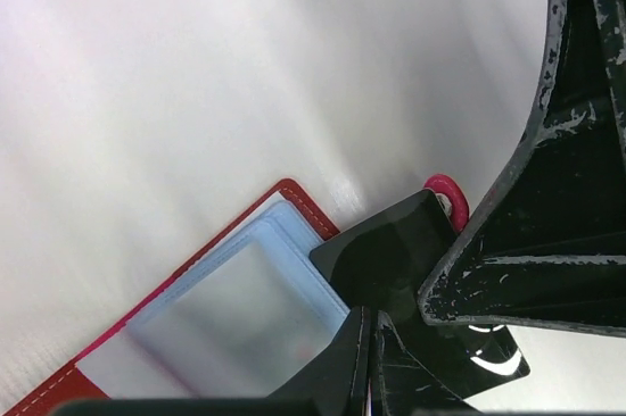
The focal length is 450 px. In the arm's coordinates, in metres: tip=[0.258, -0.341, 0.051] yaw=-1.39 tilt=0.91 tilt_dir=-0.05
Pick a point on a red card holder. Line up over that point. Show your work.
Red card holder: at (67, 384)
Where the gripper would land: (346, 313)
Gap right in the image: about -0.103 m
Gap up in the image: about -0.023 m
Image right, in the arm's axes = (cos(yaw), sin(yaw)) = (cos(-1.39), sin(-1.39)) = (0.180, -0.984)
Image up, in the arm's axes = (-sin(yaw), cos(yaw)) = (0.984, 0.180)
Move = gap right * image right + gap up * image up = -0.103 * (0.180, -0.984) + (-0.023) * (0.984, 0.180) = (-0.041, 0.097) m
Goal = tip + move = (0.258, -0.341) + (-0.041, 0.097) = (0.217, -0.244) m
Length of the move = sqrt((-0.041)^2 + 0.097^2) = 0.105 m
Lined up already (within 0.02 m)? 0.105 >= 0.02, so no
